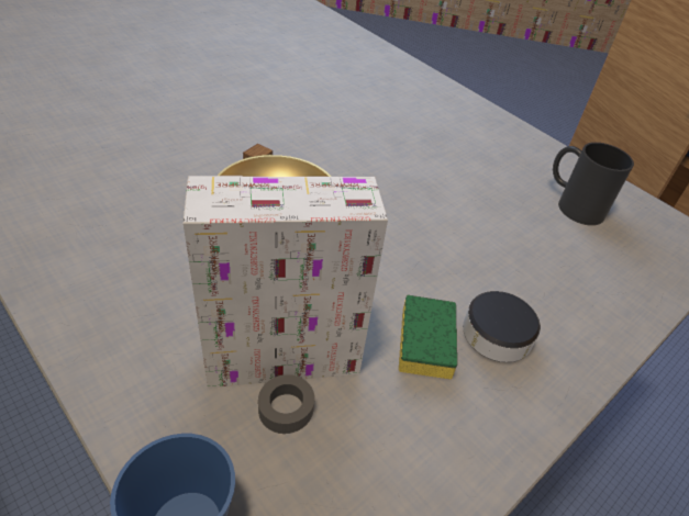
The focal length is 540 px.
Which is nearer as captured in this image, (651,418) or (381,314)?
(381,314)

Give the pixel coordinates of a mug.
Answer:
(592, 181)

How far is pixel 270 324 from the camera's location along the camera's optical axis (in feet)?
1.629

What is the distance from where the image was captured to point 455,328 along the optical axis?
0.596 m

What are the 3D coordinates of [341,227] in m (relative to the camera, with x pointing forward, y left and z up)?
(0.427, 0.002, 0.024)

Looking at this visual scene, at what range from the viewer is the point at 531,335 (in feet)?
1.927

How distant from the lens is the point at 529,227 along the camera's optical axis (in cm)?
78.4

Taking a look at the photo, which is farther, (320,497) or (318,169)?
(318,169)

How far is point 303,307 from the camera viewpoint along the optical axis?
1.599 feet

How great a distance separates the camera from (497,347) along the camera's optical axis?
58.2 cm

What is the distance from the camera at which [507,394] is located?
57.0 cm

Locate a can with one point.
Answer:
(501, 326)

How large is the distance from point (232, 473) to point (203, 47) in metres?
0.920

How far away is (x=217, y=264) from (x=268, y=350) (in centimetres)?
12.4

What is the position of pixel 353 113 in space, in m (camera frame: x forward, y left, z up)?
(0.975, -0.017, 0.260)

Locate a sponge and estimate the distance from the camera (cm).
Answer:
(429, 337), 58.4 cm

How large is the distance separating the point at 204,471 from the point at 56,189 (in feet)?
1.561

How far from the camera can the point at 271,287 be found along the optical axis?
46.3 centimetres

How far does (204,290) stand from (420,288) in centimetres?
30.4

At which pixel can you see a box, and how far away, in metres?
[282,273], 0.454 metres

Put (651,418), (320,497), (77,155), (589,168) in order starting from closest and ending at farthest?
(320,497) → (589,168) → (77,155) → (651,418)
